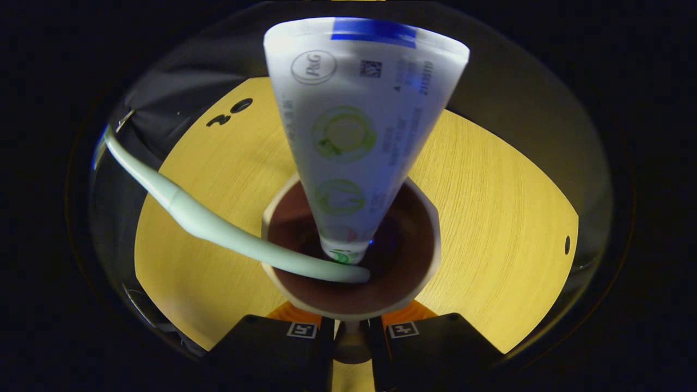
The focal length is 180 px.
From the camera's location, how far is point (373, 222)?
70 millimetres

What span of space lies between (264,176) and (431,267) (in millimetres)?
205

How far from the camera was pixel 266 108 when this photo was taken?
238 mm

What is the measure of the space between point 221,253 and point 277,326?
0.17 metres

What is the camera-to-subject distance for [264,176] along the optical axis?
19.8 centimetres

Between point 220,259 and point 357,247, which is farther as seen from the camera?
point 220,259

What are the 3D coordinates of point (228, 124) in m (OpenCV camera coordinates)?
(-0.220, -0.157, 0.234)

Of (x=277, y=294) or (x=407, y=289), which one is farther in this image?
(x=277, y=294)

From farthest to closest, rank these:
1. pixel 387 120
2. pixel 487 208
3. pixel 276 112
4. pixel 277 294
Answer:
1. pixel 276 112
2. pixel 487 208
3. pixel 277 294
4. pixel 387 120

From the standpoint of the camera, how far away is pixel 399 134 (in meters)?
0.04

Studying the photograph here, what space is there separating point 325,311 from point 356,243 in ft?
0.13

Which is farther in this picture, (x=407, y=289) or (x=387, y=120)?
(x=407, y=289)

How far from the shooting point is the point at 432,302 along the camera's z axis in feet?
0.48

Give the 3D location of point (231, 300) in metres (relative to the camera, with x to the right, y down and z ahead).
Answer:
(-0.151, 0.144, 0.149)

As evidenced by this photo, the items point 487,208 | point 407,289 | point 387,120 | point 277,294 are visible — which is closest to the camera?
point 387,120

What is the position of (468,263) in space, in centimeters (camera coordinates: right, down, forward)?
(14.0, 8.3, 15.9)

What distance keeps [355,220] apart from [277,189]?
0.508ft

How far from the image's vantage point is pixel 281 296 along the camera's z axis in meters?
0.15

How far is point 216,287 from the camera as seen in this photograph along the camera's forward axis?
0.15 metres

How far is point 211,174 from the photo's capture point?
0.20 meters

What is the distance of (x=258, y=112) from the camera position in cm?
23.6

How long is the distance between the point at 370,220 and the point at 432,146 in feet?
0.65

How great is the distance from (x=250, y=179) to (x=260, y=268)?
0.12 m
